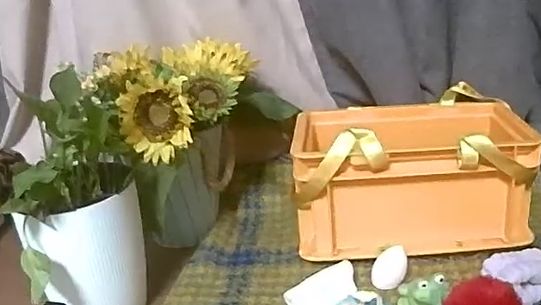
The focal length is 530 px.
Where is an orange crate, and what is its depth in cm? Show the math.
Pixel: (416, 186)
Edges: (291, 180), (540, 163)
Span in the image = √((540 - 291)² + (180 - 163)²) = 250 px
Real span ≈ 28.6 cm
Depth = focal length · real span / span in the image = 530 · 28.6 / 250 = 60.6 cm
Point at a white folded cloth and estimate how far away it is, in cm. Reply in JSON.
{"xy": [324, 291], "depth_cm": 52.5}
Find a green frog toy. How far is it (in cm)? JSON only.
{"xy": [424, 295], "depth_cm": 49.0}
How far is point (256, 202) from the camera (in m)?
0.776
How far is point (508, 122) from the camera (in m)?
0.651
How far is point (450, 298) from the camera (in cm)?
44.5
